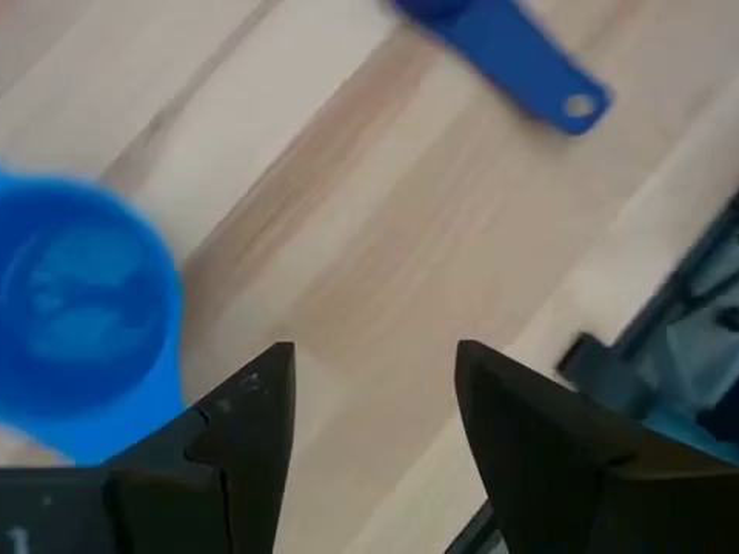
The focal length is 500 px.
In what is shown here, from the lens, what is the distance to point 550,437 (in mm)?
70

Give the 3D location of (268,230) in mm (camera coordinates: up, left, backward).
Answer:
(20, 43, -208)

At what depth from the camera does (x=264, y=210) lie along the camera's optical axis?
0.207m

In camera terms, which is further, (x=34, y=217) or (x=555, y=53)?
(x=555, y=53)

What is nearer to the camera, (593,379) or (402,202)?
(402,202)

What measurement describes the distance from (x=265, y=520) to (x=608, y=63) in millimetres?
252

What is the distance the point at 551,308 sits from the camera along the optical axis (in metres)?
0.249

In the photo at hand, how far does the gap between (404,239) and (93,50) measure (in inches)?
5.77

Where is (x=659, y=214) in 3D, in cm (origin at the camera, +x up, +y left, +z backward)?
(3.1, -14.4, -26.1)

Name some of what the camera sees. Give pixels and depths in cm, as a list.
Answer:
- blue cup (45, 308): 18.5 cm

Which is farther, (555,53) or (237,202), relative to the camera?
(555,53)

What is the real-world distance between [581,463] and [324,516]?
191mm

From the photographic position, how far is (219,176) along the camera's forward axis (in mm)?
200

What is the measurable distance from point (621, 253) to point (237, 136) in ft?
0.631

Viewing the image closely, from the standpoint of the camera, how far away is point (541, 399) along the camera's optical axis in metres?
0.078

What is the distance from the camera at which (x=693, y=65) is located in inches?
10.17

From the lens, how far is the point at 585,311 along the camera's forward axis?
0.837 feet

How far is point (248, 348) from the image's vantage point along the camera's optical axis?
210 millimetres
